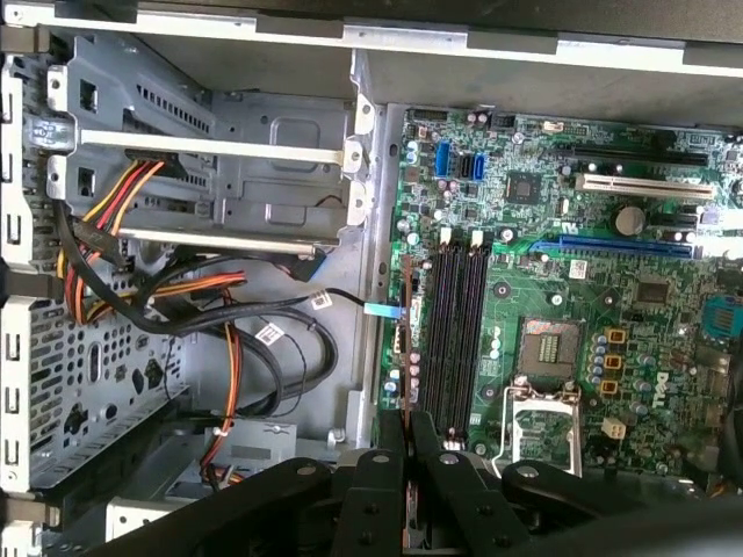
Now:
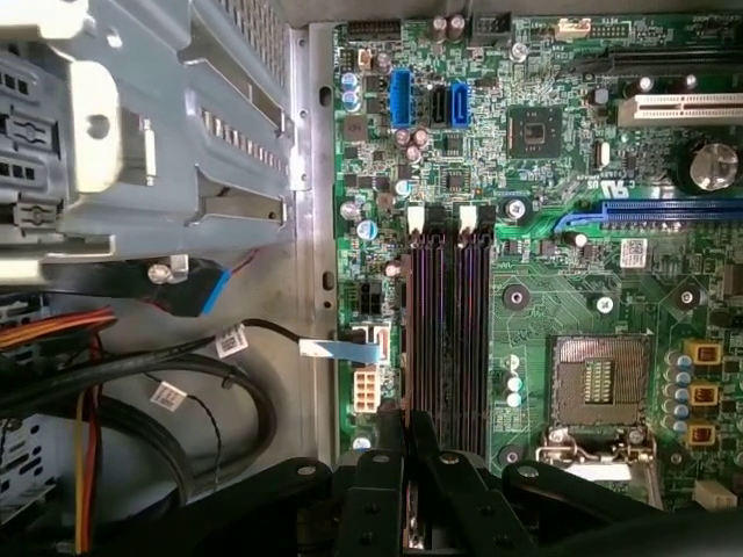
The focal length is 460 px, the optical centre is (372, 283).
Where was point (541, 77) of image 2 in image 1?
[530, 154]
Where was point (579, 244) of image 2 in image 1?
[544, 260]
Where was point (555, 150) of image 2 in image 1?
[535, 200]
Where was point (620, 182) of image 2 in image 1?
[573, 224]
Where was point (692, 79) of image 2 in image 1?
[620, 167]
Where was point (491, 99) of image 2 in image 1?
[498, 164]
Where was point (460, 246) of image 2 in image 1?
[470, 254]
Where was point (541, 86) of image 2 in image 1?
[530, 160]
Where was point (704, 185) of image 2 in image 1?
[624, 231]
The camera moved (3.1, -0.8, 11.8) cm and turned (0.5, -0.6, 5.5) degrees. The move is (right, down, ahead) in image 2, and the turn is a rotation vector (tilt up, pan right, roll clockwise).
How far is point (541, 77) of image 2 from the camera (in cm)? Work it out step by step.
Same point in image 1: (530, 154)
Lens distortion: small
Corrected for the turn = (530, 154) rotated by (-0.5, 0.6, -5.5) degrees = (522, 143)
Disparity in y = 143 - 77 = 66 px
Pixels from centre = 143 - 283 = -140 px
Depth = (focal length * move down - pixels from centre * move ahead) / disparity = (460 * (-0.8) - (-140) * 11.8) / 66 = (-368 - (-1652)) / 66 = 1284 / 66 = 19.5 cm
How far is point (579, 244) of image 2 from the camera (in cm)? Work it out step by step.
Same point in image 1: (544, 260)
Lens distortion: small
Corrected for the turn = (544, 260) rotated by (-0.5, 0.6, -5.5) degrees = (547, 247)
Disparity in x = 547 - 579 = -32 px
Pixels from centre = 547 - 372 = 175 px
Depth = (focal length * move right - pixels from centre * move ahead) / disparity = (460 * 3.1 - 175 * 11.8) / (-32) = (1426 - 2065) / (-32) = -639 / (-32) = 20.0 cm
